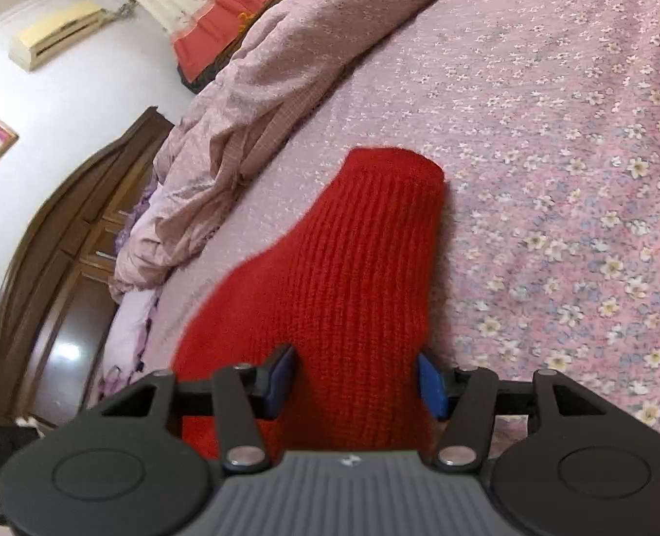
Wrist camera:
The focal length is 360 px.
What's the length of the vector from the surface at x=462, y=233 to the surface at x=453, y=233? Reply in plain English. Taking depth into account, the surface at x=462, y=233 and the surface at x=453, y=233 are 0.007 m apart.
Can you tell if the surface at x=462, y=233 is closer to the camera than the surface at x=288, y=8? Yes.
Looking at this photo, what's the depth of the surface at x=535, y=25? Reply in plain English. The surface at x=535, y=25 has a depth from the camera of 0.237 m.
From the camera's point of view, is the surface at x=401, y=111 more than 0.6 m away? No.
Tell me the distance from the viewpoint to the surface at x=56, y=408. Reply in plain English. The surface at x=56, y=408 appears at a camera distance of 0.982 m.
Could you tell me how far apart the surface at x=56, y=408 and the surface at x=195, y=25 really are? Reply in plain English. distance from the surface at x=56, y=408 to the surface at x=195, y=25 is roughly 2.543 m
